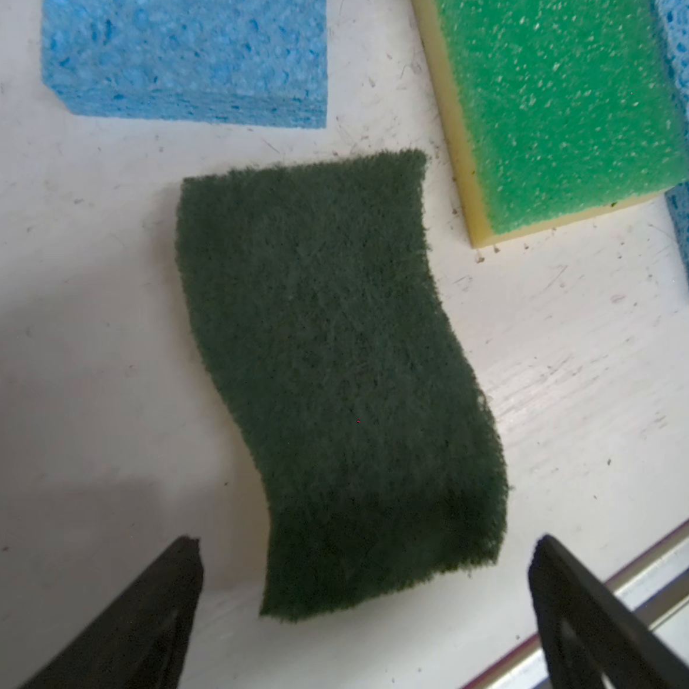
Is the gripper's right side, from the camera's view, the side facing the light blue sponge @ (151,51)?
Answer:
no
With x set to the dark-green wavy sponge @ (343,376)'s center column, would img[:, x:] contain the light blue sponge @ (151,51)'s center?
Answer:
no
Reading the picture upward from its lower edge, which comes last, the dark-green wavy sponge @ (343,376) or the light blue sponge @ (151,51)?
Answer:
the light blue sponge
